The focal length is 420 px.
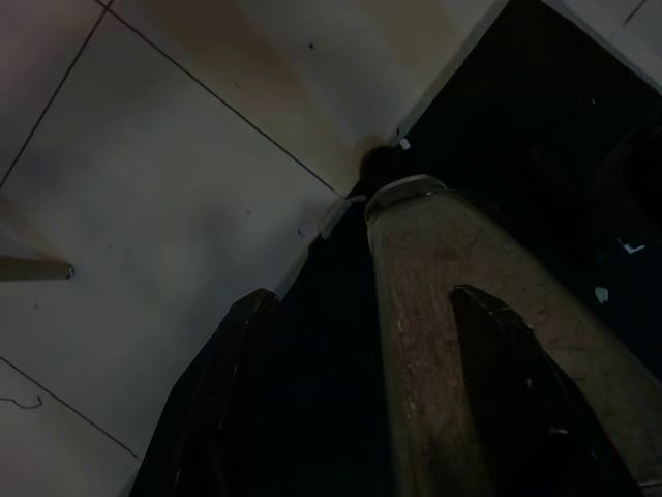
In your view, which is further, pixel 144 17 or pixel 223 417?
pixel 144 17

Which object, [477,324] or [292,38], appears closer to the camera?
[477,324]

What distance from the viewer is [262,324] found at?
93mm

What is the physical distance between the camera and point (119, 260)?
708 millimetres

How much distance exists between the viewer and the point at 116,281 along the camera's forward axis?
716 millimetres

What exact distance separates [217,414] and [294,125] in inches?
24.45

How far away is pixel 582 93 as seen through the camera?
611 mm

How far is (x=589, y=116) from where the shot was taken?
61.5cm

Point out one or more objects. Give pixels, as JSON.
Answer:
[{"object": "table leg", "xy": [454, 342]}]

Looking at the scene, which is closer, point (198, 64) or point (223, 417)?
point (223, 417)

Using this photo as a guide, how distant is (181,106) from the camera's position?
25.79 inches

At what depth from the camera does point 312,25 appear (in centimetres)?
62.6

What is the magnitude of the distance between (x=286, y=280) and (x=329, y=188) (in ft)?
0.539

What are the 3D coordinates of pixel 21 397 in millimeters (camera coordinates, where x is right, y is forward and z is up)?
(-575, 772, -275)

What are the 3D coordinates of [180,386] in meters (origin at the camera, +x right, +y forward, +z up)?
(-0.029, 0.079, -0.026)

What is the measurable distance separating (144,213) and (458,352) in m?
0.673

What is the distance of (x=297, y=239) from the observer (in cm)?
68.0

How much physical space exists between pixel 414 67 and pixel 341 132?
14.2 cm
